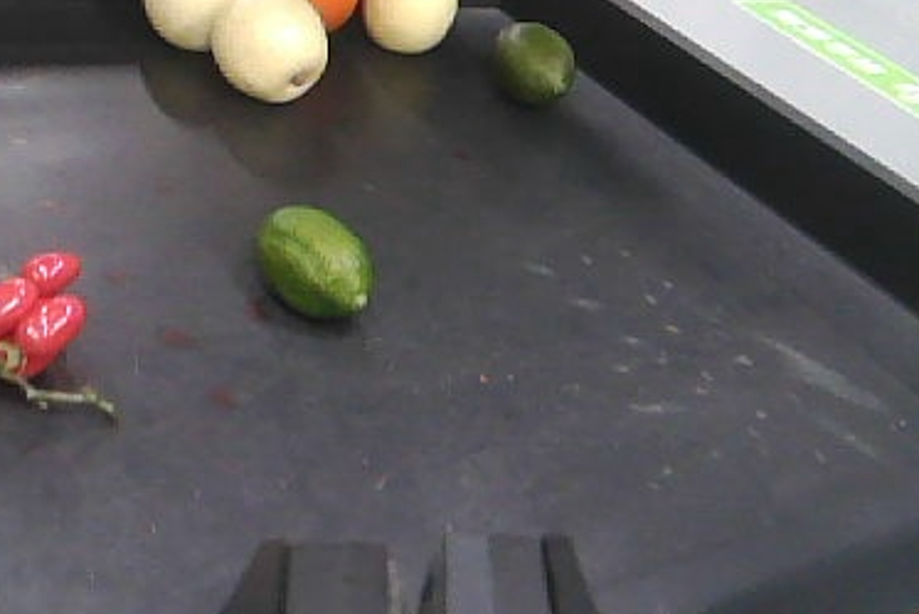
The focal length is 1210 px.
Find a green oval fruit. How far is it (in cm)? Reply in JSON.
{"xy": [319, 267], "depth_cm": 66.3}
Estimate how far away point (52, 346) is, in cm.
56.6
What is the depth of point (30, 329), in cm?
56.0
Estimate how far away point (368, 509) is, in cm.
57.4
